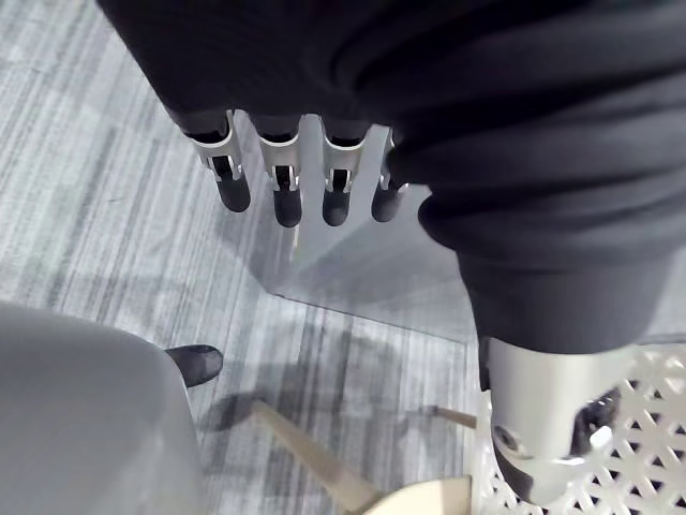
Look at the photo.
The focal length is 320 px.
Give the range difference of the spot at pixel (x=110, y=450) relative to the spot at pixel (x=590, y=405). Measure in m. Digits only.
0.079
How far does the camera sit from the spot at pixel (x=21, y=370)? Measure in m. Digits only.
0.158
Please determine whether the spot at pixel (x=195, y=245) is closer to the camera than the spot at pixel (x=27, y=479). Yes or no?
No
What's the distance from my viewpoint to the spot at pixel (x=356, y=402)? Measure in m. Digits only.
0.665
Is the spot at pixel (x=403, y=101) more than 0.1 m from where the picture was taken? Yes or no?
No
